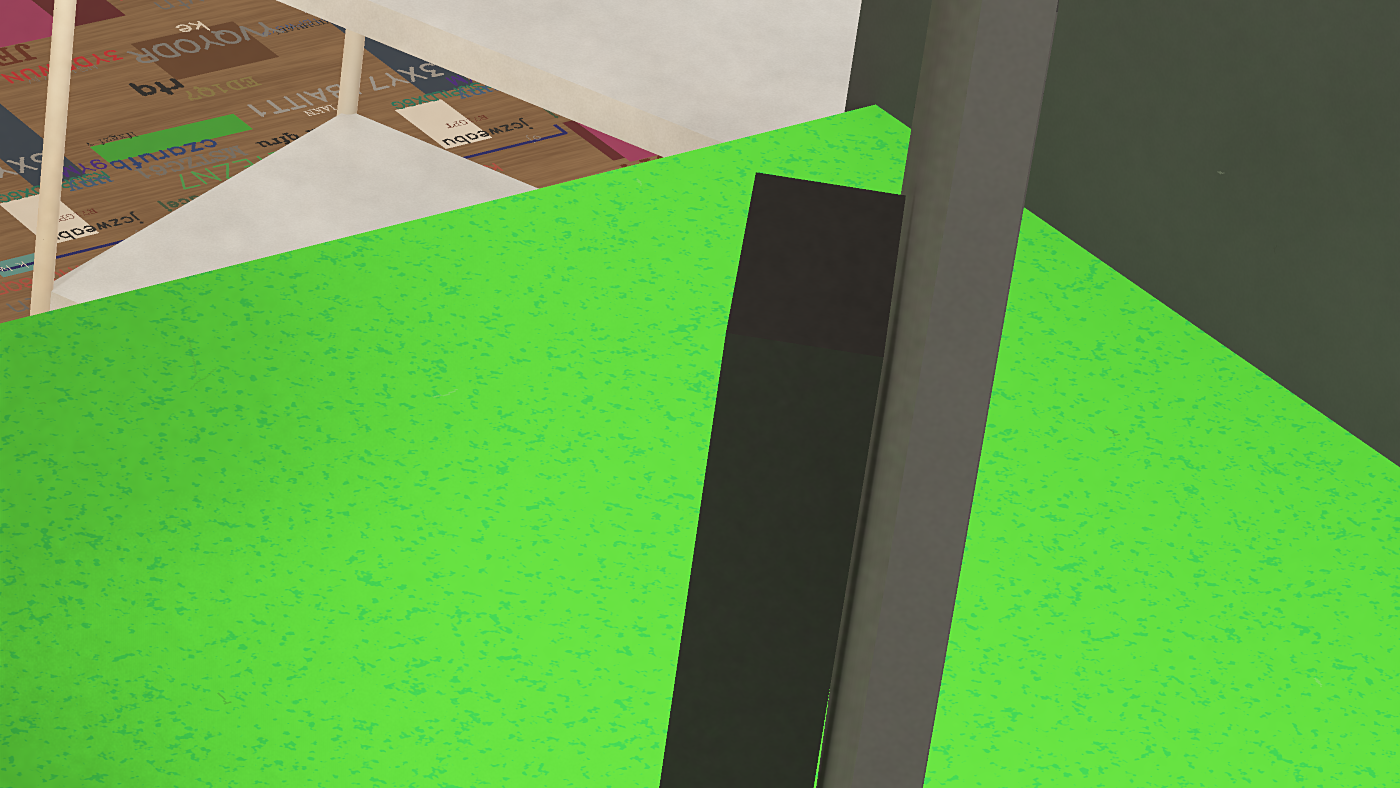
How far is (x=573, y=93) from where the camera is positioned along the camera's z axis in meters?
2.057

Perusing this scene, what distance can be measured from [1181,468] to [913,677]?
795mm

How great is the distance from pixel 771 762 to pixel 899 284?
3.47 inches

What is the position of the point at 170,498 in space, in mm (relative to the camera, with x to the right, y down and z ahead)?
(-125, 25, 1392)

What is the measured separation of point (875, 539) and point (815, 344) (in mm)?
122

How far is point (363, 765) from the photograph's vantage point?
1305 millimetres

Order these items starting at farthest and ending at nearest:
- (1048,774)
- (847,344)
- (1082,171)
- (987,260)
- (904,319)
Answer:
(1082,171)
(1048,774)
(847,344)
(904,319)
(987,260)

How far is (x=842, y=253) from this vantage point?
37.35 inches

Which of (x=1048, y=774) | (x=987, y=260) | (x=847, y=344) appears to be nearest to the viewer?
(x=987, y=260)

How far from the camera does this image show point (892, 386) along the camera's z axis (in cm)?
87.6

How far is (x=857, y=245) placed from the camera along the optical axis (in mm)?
952

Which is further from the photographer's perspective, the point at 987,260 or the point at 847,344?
the point at 847,344

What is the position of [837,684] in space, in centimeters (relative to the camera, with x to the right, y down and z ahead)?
(2.3, 4.9, 98.5)

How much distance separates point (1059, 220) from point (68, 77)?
0.704 m

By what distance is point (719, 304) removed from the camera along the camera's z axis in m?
1.506

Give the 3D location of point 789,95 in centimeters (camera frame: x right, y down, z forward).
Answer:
(3.1, -10.5, 206.7)

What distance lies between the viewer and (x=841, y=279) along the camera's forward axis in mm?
941

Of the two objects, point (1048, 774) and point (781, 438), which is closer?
point (781, 438)

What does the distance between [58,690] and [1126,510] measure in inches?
11.06

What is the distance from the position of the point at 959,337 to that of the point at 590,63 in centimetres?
142.3

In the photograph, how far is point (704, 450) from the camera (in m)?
1.442

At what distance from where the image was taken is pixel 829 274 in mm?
942
